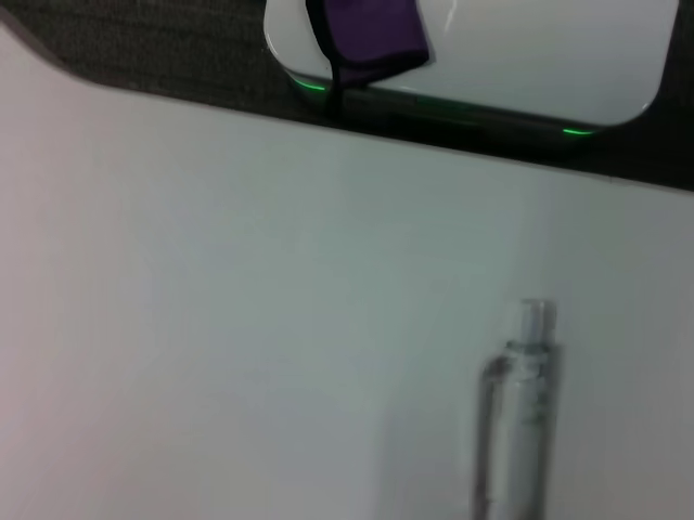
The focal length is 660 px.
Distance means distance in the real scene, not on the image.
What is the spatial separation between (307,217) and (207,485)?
3.25 inches

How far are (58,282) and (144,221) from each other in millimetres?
31

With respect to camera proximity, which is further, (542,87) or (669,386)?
(542,87)

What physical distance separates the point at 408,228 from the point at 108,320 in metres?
0.088

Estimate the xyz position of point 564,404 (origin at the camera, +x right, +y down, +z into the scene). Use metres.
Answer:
(0.061, 0.038, 0.180)

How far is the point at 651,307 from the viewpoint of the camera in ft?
0.578

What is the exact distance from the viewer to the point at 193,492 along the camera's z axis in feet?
0.627

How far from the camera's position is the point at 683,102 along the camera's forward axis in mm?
934

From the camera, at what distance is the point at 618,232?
0.574 ft

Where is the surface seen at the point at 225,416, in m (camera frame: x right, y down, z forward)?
(-0.033, 0.044, 0.188)

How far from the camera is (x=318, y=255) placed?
0.182 meters

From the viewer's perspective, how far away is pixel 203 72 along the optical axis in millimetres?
1017

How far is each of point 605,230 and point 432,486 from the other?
8.4cm

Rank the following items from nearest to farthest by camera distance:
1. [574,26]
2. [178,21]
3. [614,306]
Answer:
1. [614,306]
2. [574,26]
3. [178,21]

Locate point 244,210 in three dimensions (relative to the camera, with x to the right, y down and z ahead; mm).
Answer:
(-26, -15, 182)

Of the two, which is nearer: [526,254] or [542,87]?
[526,254]

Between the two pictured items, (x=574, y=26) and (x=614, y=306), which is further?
(x=574, y=26)

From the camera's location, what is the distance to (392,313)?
0.596ft

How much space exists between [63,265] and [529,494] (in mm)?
142

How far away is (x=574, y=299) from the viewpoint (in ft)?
0.582

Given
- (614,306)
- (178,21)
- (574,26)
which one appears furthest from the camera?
(178,21)

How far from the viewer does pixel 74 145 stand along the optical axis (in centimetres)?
18.4

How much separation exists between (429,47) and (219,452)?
1.960ft
